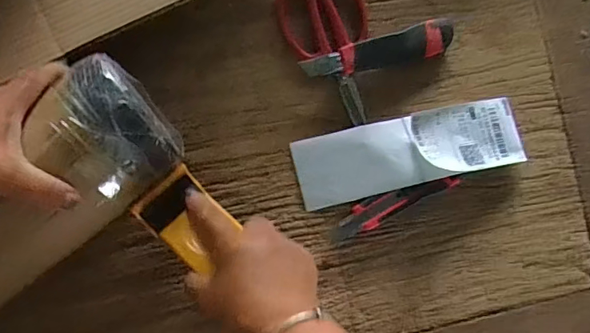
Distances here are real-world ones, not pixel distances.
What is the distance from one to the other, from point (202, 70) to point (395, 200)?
24.8 centimetres

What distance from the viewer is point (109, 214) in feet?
1.430

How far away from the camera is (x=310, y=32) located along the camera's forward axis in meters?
0.530

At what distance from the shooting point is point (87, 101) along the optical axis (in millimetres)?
387

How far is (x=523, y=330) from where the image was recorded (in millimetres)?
559

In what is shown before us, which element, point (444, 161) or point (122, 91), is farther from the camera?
point (444, 161)

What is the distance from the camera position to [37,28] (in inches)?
17.42

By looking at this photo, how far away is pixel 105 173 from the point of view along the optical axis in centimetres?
39.8

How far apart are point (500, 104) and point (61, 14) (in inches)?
18.15

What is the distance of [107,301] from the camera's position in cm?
50.5

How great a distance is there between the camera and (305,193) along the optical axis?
527 mm

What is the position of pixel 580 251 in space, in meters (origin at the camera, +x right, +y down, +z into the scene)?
(0.329, 0.098, 0.568)

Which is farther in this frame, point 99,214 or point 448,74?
point 448,74

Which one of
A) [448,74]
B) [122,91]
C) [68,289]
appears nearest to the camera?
[122,91]

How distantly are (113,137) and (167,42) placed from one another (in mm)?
155

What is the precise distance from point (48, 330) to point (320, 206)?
304 mm

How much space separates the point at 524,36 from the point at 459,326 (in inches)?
13.36

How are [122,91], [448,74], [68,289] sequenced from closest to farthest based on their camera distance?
1. [122,91]
2. [68,289]
3. [448,74]

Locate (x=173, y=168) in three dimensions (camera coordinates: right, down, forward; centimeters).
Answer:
(-11.0, 0.2, 44.8)

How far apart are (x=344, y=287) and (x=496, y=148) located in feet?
0.746

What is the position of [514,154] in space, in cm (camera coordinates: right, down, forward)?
(24.5, -1.3, 54.9)

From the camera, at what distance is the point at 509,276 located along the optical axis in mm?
556

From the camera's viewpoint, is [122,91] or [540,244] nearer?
[122,91]
